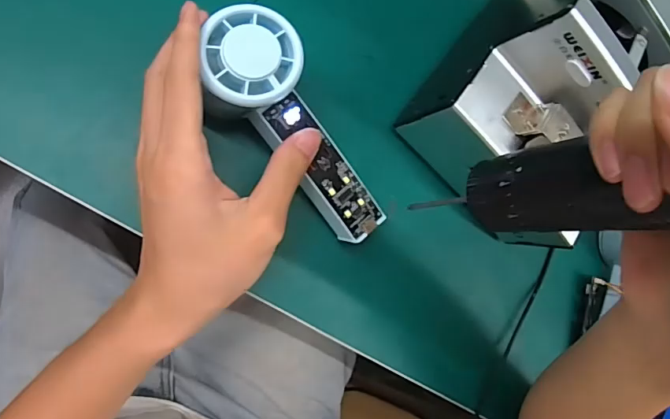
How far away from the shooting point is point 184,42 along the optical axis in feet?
0.71

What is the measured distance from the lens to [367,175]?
12.96 inches

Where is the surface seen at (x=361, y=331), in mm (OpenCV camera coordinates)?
(19, 83, 324)

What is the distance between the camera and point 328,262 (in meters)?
0.32

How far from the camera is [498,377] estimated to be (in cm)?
36.3

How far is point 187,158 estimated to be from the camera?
214 millimetres

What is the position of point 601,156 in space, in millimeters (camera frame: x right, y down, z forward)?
(84, -20, 135)

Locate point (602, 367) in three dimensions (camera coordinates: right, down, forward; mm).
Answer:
(141, 74, 213)

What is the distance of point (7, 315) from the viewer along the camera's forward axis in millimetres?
443

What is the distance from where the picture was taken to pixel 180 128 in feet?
0.70

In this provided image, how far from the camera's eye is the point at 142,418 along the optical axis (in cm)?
36.6

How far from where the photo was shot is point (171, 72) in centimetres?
21.9
